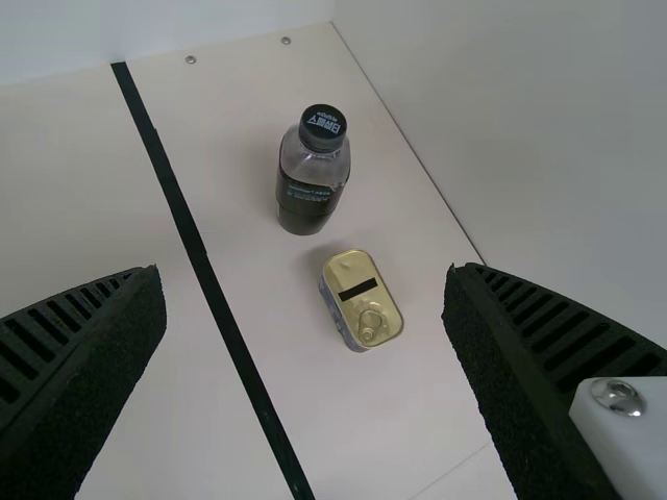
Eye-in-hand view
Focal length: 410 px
- point <637, 322> depth estimate: 36cm
- far object point <296, 302> vs point <622, 253>: point <296, 302>
- est. distance point <637, 322> to point <622, 253>: 7cm
